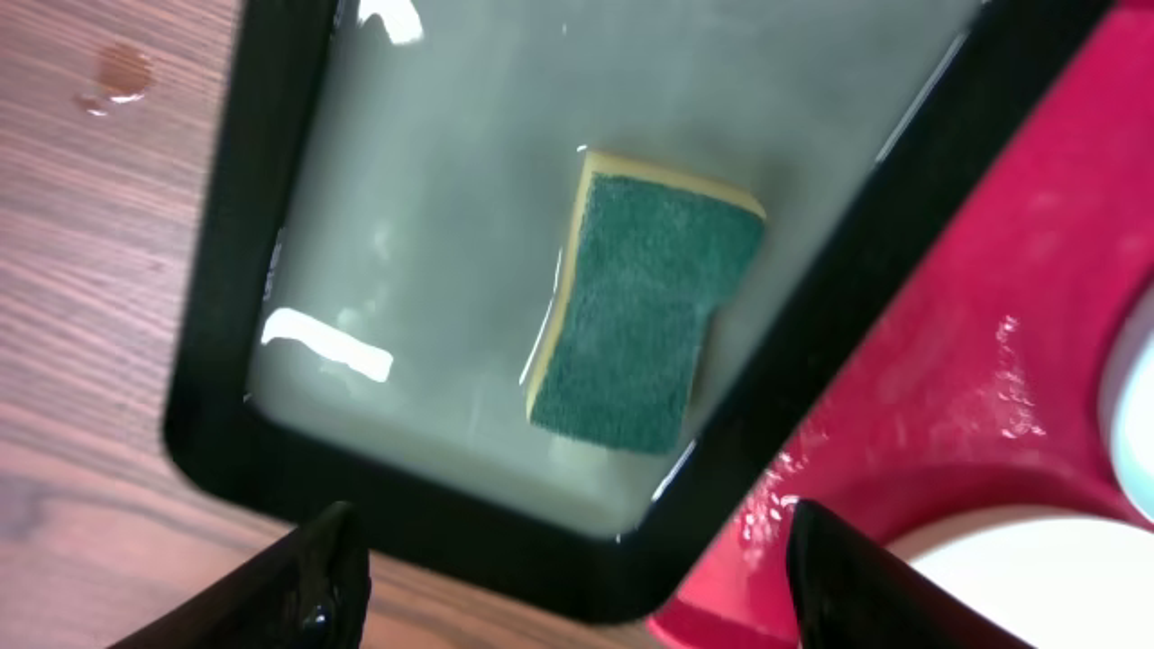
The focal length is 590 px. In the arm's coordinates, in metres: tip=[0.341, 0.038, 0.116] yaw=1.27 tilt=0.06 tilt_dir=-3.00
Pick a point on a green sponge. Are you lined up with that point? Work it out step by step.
Green sponge: pixel (642, 309)
Where the gripper would land: (582, 313)
Offset right in the picture ≈ 0.018 m
Offset up in the picture ≈ 0.002 m
Picture right, in the arm's axes = (cos(yaw), sin(yaw)) = (cos(1.27), sin(1.27)) = (0.296, 0.955)
Picture up, in the arm's axes = (-sin(yaw), cos(yaw)) = (-0.955, 0.296)
Move = offset right * picture right + offset up * picture up = 0.018 * (0.296, 0.955) + 0.002 * (-0.955, 0.296) = (0.003, 0.018) m
Goal = tip + move = (0.341, 0.038) + (0.003, 0.018) = (0.344, 0.056) m
Length of the move = sqrt(0.003^2 + 0.018^2) = 0.018 m
Lined up (within 0.02 m)? 0.018 < 0.02, so yes
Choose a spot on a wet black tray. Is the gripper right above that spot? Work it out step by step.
Wet black tray: pixel (237, 325)
Where the gripper would land: (582, 313)
Offset right in the picture ≈ -0.120 m
Offset up in the picture ≈ -0.013 m
Picture right, in the arm's axes = (cos(yaw), sin(yaw)) = (cos(1.27), sin(1.27)) = (0.296, 0.955)
Picture up, in the arm's axes = (-sin(yaw), cos(yaw)) = (-0.955, 0.296)
Move = offset right * picture right + offset up * picture up = -0.120 * (0.296, 0.955) + (-0.013) * (-0.955, 0.296) = (-0.023, -0.118) m
Goal = tip + move = (0.341, 0.038) + (-0.023, -0.118) = (0.318, -0.080) m
Length of the move = sqrt((-0.023)^2 + (-0.118)^2) = 0.120 m
Lined up (within 0.02 m)? 0.120 >= 0.02, so no
